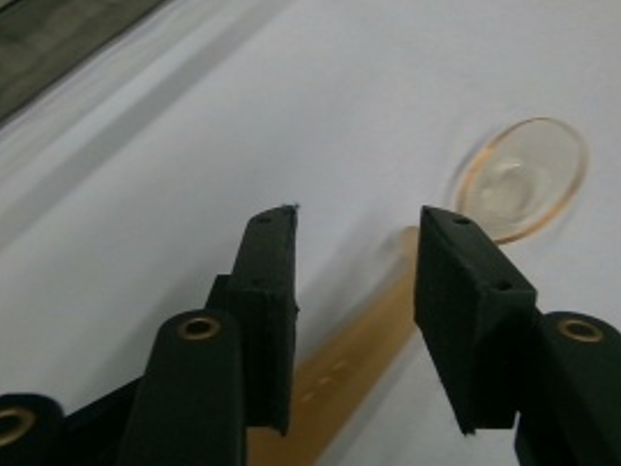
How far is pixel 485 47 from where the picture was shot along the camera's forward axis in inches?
6.98

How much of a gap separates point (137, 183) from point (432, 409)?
0.10m

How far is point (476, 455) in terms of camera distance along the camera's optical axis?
0.12 metres

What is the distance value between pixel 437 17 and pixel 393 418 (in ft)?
0.46

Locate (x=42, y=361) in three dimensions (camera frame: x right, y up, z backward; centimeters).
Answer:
(-6.7, -3.2, -12.7)

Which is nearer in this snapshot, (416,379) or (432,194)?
(416,379)

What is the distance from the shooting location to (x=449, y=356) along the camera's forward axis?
0.08 m

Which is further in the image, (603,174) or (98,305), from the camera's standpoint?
(603,174)

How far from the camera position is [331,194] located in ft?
0.49

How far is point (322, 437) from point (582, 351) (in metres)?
0.08

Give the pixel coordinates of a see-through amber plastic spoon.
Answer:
(522,181)

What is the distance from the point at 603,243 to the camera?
15.0 centimetres

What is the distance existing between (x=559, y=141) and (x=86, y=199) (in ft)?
0.49

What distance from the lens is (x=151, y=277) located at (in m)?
0.14

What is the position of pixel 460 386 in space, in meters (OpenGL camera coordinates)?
(0.024, -0.024, -0.079)

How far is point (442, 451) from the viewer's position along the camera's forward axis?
4.93 inches

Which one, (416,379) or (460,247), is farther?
(416,379)

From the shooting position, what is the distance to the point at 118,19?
160 millimetres
